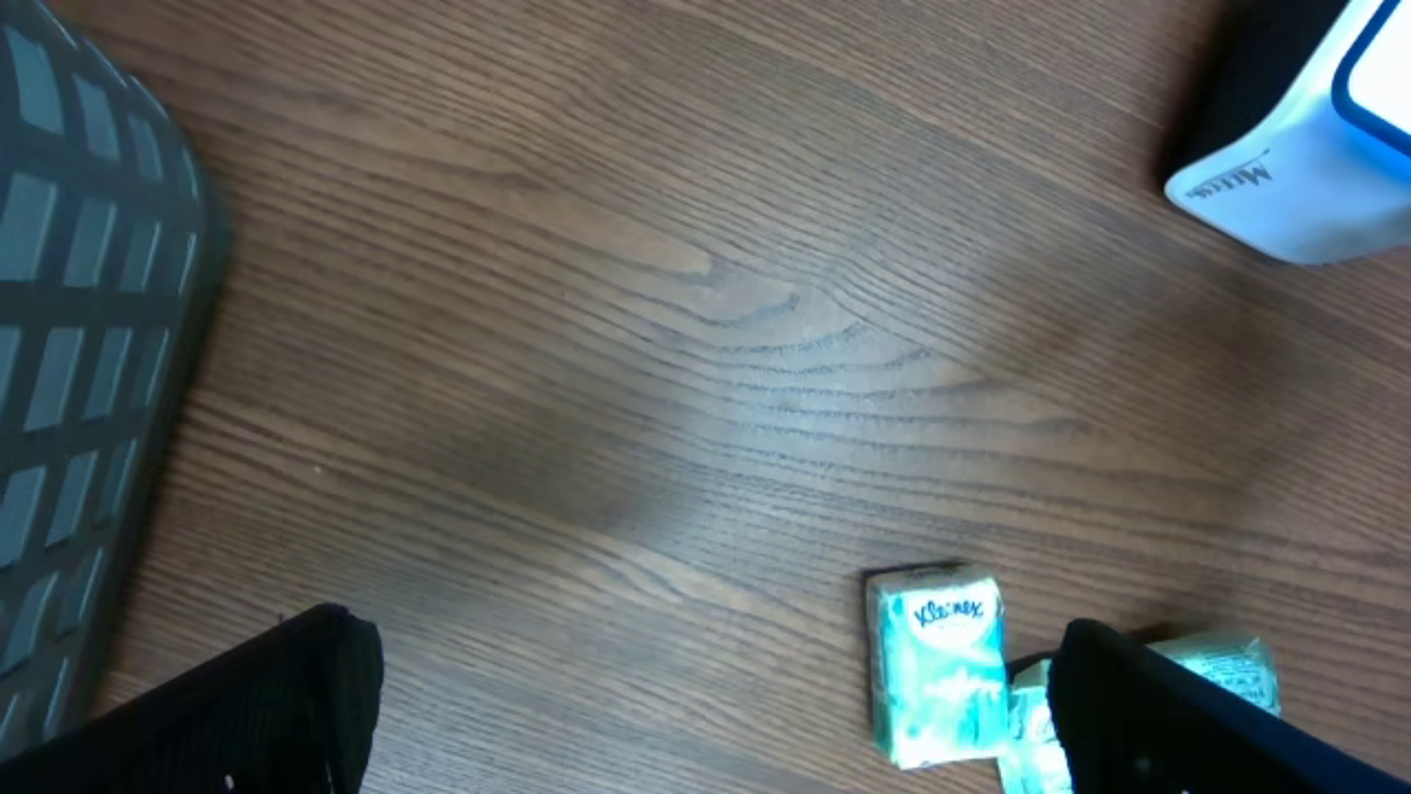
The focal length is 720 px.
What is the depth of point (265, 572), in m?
0.28
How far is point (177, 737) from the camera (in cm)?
6.3
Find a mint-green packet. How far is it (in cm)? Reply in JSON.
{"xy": [933, 605], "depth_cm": 28.5}
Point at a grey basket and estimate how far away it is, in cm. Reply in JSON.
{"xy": [111, 210], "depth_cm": 18.1}
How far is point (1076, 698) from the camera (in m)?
0.09
